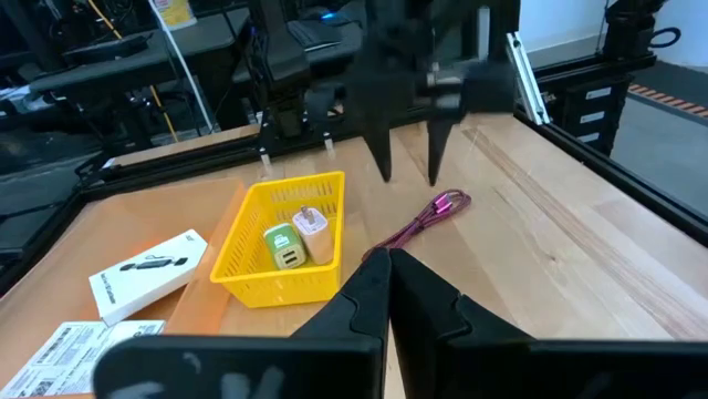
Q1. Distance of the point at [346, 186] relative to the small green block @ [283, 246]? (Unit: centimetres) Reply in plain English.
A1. A string stretched from the small green block @ [283, 246] to the point at [346, 186] would measure 15.4 cm.

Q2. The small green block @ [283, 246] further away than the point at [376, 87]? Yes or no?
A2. Yes.

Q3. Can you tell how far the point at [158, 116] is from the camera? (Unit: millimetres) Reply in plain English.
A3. The point at [158, 116] is at a depth of 2378 mm.

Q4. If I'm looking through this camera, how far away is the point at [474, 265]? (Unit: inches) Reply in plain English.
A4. From where the picture was taken, the point at [474, 265] is about 13.2 in away.

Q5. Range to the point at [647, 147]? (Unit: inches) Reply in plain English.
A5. From the viewpoint of this photo, the point at [647, 147] is 69.7 in away.

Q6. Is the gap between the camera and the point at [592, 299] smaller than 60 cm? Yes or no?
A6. Yes.

